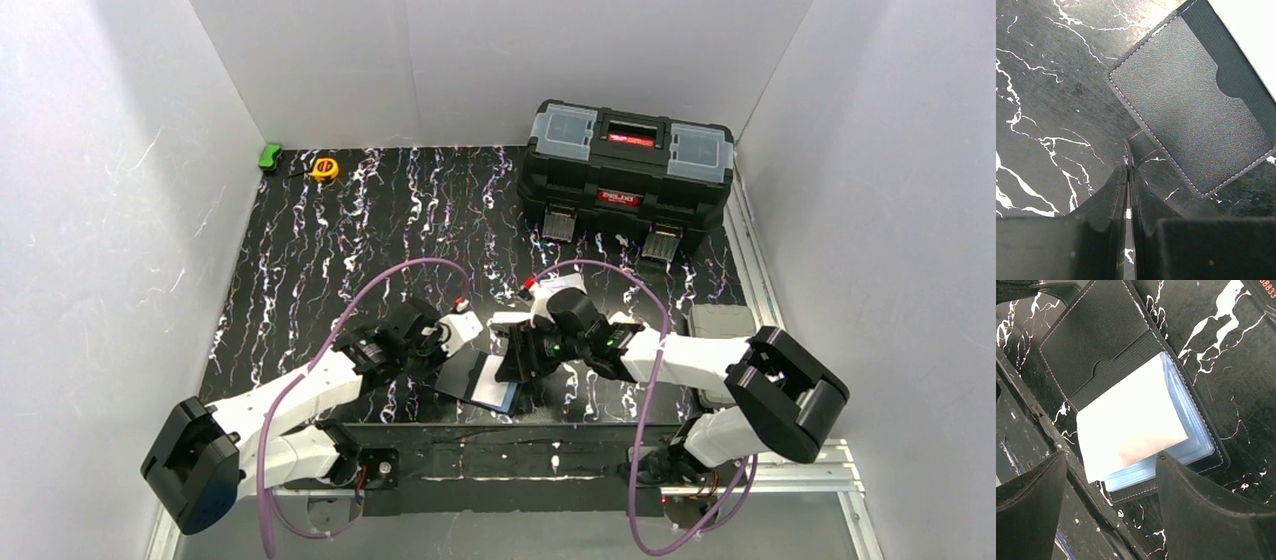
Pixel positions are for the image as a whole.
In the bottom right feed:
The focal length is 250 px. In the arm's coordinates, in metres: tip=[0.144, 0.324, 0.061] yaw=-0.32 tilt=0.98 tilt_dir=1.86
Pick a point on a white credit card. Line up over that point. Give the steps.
White credit card: at (1134, 414)
Spot straight below the gripper: (1137, 446)
Offset right in the picture ≈ -0.005 m
Offset up in the picture ≈ 0.021 m
Picture right, in the arm's axes = (cos(yaw), sin(yaw)) = (cos(-0.32), sin(-0.32)) = (0.949, -0.315)
Picture up, in the arm's axes = (-sin(yaw), cos(yaw)) = (0.315, 0.949)
Move = offset right × picture right + offset up × picture up = -0.005 × (0.949, -0.315) + 0.021 × (0.315, 0.949) = (0.002, 0.022) m
Target = tip + move = (0.144, 0.324) + (0.002, 0.022) = (0.146, 0.346) m
Distance to move = √(0.002² + 0.022²) = 0.022 m
Already lined up (within 0.02 m)? 0.022 ≥ 0.02, so no
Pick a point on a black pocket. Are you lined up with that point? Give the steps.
Black pocket: at (1099, 344)
Spot straight below the gripper: (1137, 446)
Offset right in the picture ≈ -0.045 m
Offset up in the picture ≈ 0.073 m
Picture right, in the arm's axes = (cos(yaw), sin(yaw)) = (cos(-0.32), sin(-0.32)) = (0.949, -0.315)
Picture up, in the arm's axes = (-sin(yaw), cos(yaw)) = (0.315, 0.949)
Move = offset right × picture right + offset up × picture up = -0.045 × (0.949, -0.315) + 0.073 × (0.315, 0.949) = (-0.020, 0.083) m
Target = tip + move = (0.144, 0.324) + (-0.020, 0.083) = (0.124, 0.407) m
Distance to move = √((-0.020)² + 0.083²) = 0.085 m
Lined up (within 0.02 m)? 0.085 ≥ 0.02, so no
